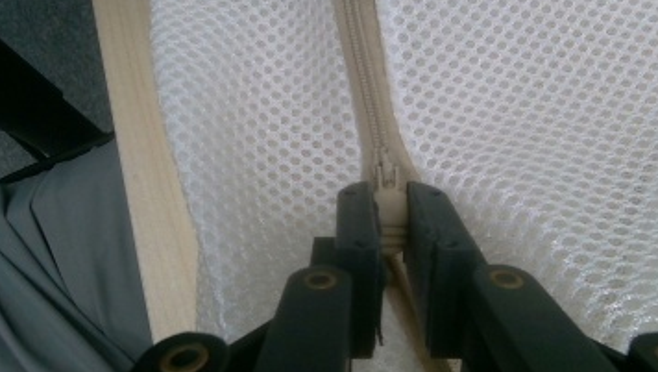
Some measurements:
Measured from the camera, the zipper at pixel (361, 60) is 11.1 cm away.
Measured from the camera, the surface at (398, 56) is 11.2 cm away.
Measured from the camera, the surface at (60, 195) is 22.3 cm away.
Measured from the camera, the surface at (8, 65) is 29.1 cm away.
Measured from the camera, the surface at (298, 86) is 11.4 cm away.
Measured from the camera, the surface at (65, 137) is 36.1 cm away.
The z-distance from the camera to the surface at (566, 28) is 11.5 cm.
